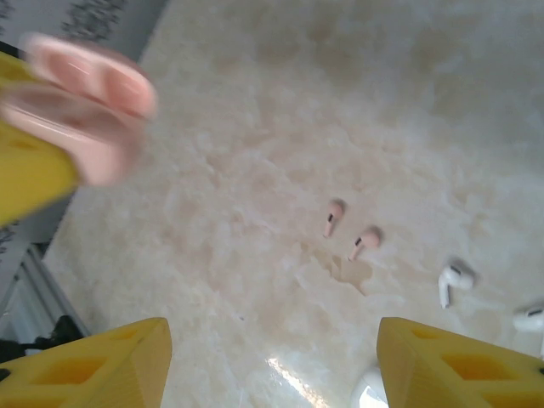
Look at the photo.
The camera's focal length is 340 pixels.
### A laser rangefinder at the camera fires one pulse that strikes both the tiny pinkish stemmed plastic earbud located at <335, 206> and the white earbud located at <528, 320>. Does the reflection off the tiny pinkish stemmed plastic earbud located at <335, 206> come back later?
Yes.

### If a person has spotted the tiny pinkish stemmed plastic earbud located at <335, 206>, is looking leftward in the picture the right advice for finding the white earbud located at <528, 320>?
No.

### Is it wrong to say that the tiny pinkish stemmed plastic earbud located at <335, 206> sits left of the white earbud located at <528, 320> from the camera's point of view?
No.

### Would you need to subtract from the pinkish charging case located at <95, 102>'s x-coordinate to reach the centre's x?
No.

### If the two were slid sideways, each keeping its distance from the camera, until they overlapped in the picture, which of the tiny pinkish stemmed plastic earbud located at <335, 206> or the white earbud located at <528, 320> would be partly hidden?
The tiny pinkish stemmed plastic earbud.

